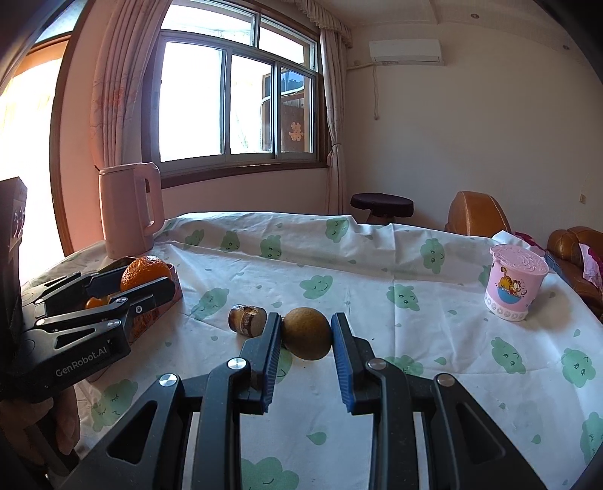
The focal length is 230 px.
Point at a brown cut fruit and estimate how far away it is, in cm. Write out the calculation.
Location: (247, 320)
Opposite edges: (242, 335), (250, 305)
Apparent span = √((250 − 242)² + (335 − 305)²) = 31 px
True span ≈ 3.2 cm
Distance from the camera = focal length × true span ÷ apparent span = 230 × 3.2 ÷ 31 = 23.7 cm
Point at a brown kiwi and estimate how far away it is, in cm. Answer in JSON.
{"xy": [307, 334], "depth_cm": 10.8}
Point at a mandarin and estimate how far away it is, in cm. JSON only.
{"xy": [145, 273], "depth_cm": 14.0}
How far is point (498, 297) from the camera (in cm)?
23.2
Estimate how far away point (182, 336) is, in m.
0.23
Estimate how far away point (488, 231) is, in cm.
88.3
